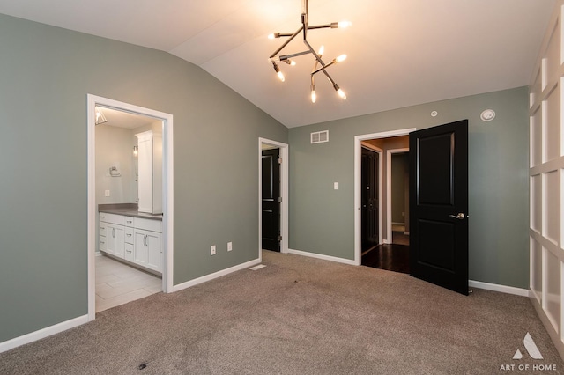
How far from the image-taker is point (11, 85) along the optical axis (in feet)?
6.87

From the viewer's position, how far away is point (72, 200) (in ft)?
7.89

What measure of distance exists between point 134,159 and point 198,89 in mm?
2919

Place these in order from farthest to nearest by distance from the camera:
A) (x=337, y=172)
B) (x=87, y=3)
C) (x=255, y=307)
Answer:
(x=337, y=172) → (x=255, y=307) → (x=87, y=3)

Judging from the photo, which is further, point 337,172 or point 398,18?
point 337,172

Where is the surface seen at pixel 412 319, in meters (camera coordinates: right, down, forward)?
(1.24, 1.25, 2.51)

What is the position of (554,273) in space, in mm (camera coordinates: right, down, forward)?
(2180, 687, 2119)

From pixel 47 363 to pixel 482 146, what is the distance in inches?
186

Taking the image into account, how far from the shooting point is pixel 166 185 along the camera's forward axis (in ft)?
10.3

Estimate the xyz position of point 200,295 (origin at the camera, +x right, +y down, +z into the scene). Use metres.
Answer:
(-0.95, 1.26, 3.08)

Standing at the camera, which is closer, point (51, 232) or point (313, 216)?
point (51, 232)

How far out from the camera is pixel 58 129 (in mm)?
2322

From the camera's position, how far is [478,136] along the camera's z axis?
329cm

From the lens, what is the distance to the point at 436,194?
3391 mm

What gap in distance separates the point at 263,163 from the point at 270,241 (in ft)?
5.11

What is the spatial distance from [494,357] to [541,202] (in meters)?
1.51

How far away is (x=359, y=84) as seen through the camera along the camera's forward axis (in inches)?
138

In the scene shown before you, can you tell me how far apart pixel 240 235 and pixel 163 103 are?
83.3 inches

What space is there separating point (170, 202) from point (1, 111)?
1.59 metres

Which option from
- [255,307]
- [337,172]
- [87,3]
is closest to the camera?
[87,3]

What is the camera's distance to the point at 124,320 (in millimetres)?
2498

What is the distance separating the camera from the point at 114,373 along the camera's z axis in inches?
70.6

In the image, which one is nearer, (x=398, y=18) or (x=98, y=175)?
(x=398, y=18)
